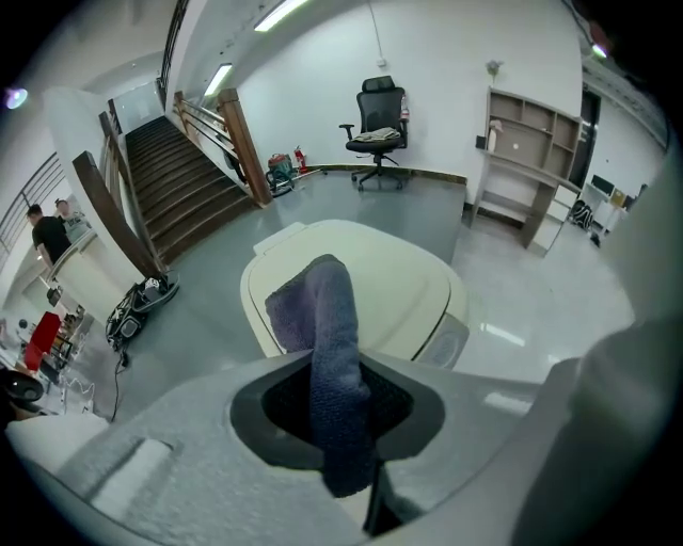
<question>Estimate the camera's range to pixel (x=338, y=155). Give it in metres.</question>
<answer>2.030 m</answer>
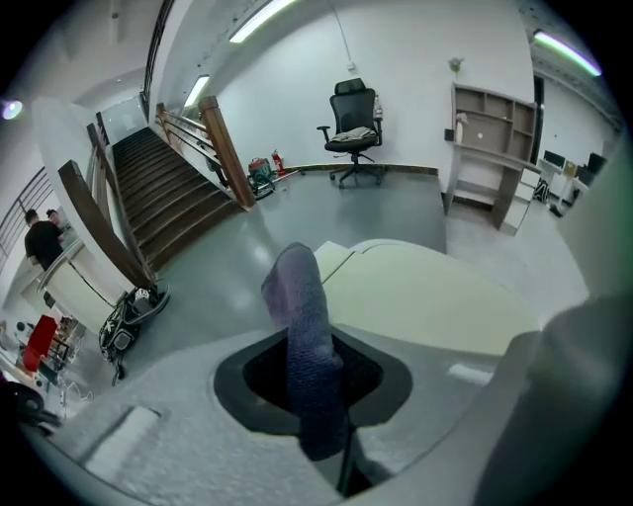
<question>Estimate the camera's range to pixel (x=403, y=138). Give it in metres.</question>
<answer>1.286 m</answer>
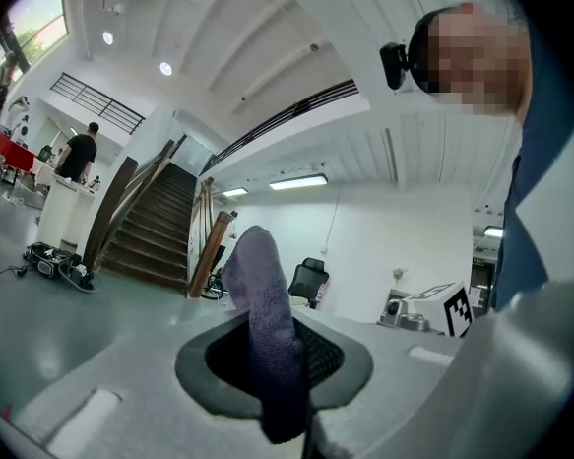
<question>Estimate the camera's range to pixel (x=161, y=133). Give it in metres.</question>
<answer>1.756 m</answer>
